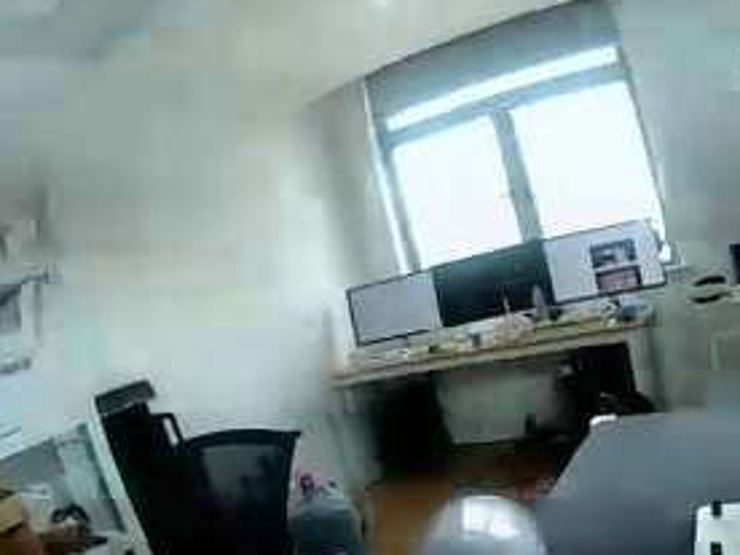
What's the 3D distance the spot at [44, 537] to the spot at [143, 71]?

About 2.24 meters.

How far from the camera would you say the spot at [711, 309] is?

About 2.21 meters.

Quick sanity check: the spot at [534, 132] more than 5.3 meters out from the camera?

No.

